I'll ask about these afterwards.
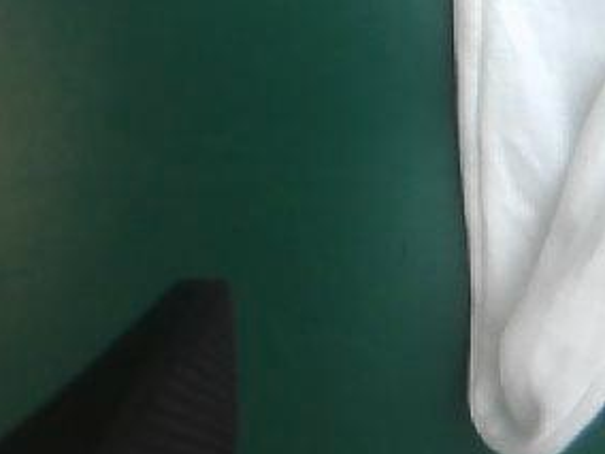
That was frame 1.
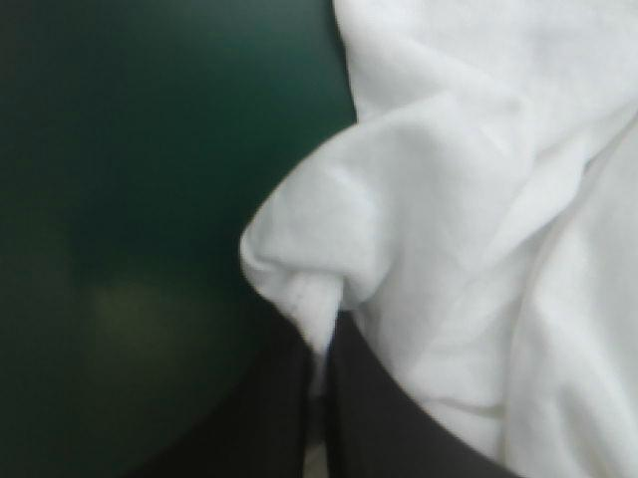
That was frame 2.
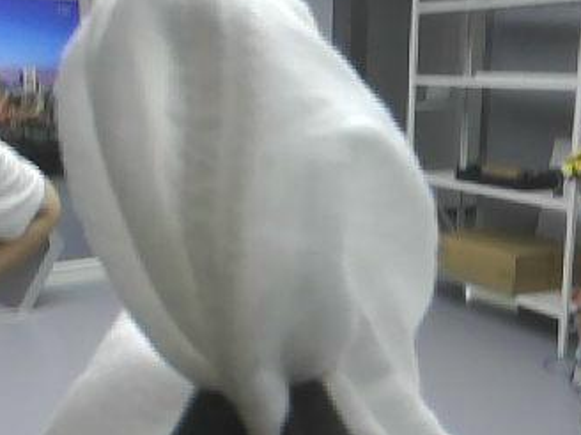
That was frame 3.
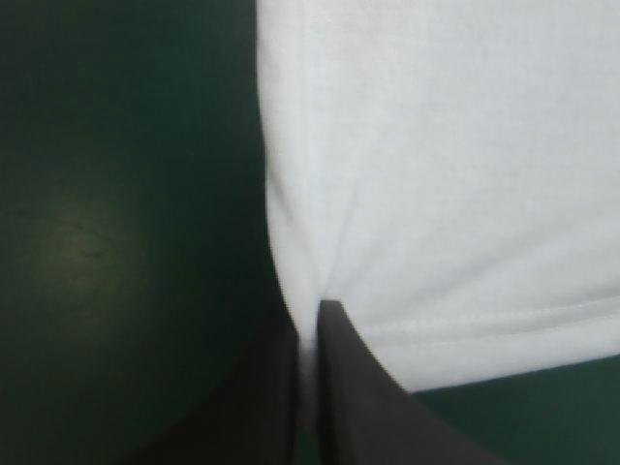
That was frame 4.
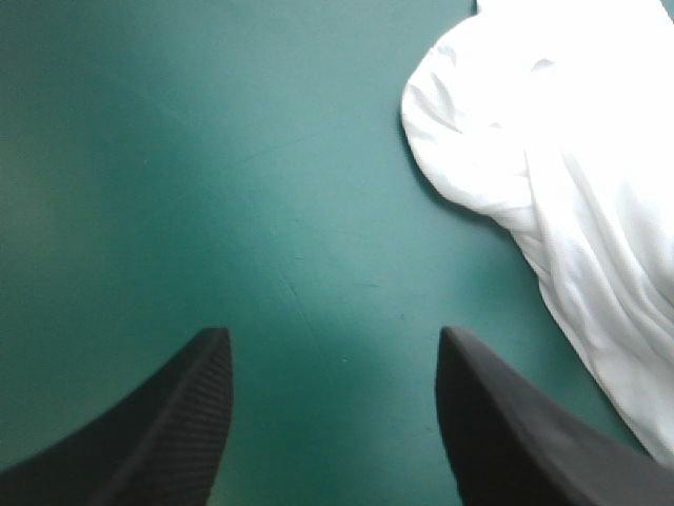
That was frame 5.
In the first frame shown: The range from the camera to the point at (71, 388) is 9.7 cm.
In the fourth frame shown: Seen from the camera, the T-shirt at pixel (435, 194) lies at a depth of 15.1 cm.
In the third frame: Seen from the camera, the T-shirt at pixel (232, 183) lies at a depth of 9.9 cm.
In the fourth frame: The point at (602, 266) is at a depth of 15.7 cm.
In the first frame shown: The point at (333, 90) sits 22.4 cm from the camera.
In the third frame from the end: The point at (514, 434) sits 362.1 cm from the camera.
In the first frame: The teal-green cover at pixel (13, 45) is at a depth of 22.5 cm.
